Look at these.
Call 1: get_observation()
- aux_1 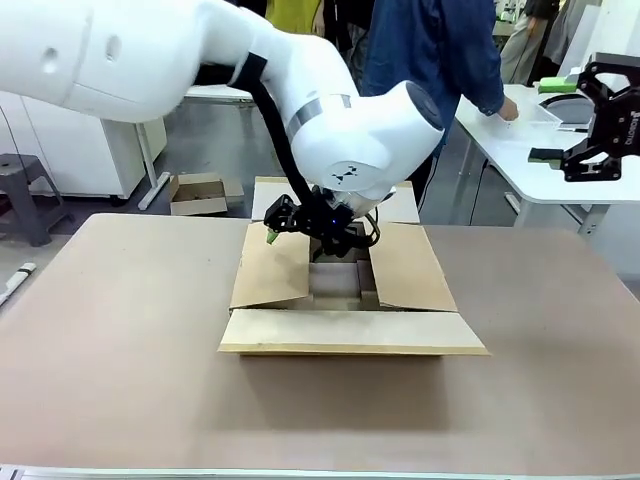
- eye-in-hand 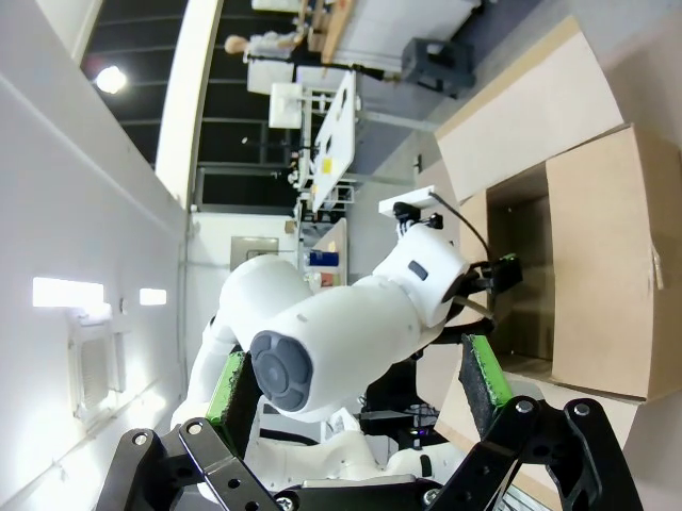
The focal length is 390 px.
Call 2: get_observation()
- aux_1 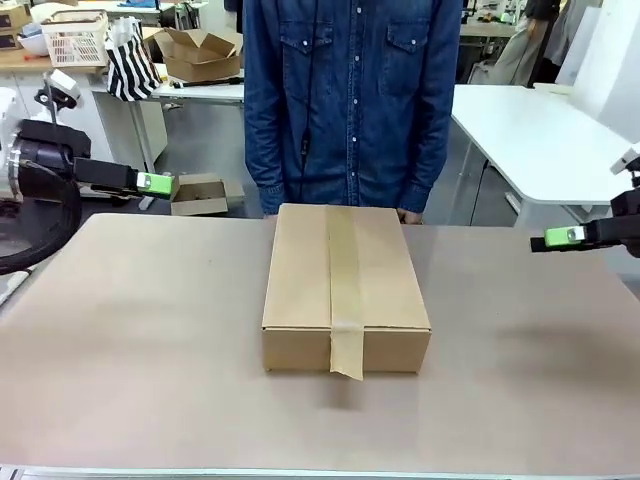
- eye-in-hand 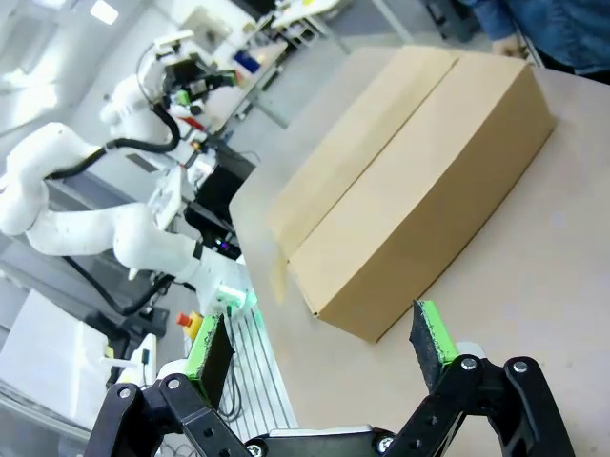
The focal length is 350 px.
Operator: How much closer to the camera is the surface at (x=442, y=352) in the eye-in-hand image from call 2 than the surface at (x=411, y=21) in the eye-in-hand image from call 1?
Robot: 107.2 centimeters
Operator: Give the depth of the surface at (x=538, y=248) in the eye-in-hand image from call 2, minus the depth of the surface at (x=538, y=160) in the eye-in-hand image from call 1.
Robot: -10.7 centimeters
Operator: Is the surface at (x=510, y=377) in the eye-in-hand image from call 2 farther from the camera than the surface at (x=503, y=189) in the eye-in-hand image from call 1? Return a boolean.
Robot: false
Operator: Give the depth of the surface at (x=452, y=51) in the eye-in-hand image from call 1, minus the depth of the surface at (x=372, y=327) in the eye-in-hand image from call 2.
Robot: 86.4 centimeters
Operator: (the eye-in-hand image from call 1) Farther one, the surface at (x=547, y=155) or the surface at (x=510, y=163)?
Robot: the surface at (x=510, y=163)
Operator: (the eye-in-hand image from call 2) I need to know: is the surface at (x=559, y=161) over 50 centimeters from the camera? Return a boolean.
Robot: false
